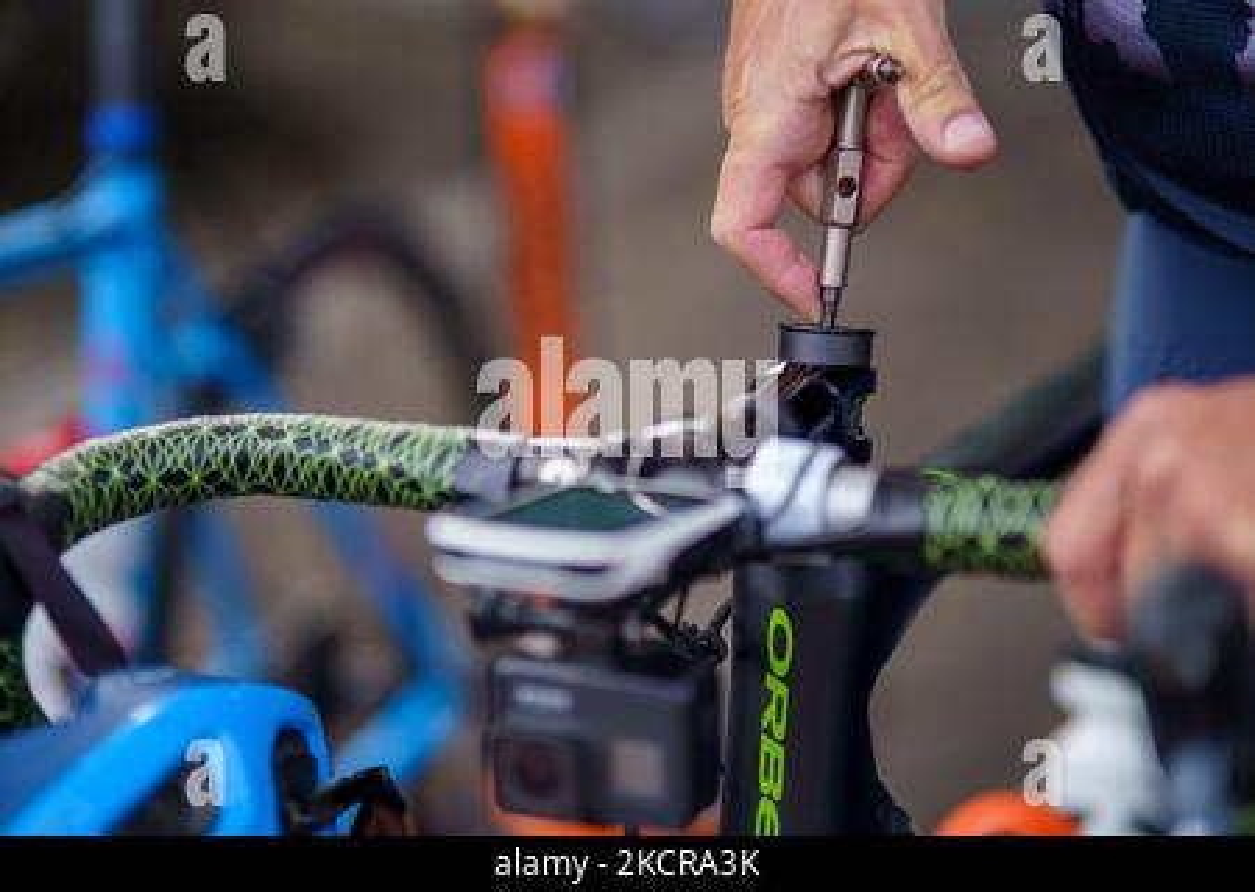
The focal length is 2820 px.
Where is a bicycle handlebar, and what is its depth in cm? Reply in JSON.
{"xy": [439, 458], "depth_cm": 85.1}
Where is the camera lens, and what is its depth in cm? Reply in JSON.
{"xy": [536, 776], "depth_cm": 75.4}
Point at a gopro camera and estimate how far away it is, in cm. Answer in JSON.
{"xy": [606, 737], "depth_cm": 74.6}
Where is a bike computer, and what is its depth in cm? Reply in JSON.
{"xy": [587, 542], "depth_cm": 72.9}
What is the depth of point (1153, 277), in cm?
125.2
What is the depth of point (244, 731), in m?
0.811
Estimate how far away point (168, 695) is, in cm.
78.9
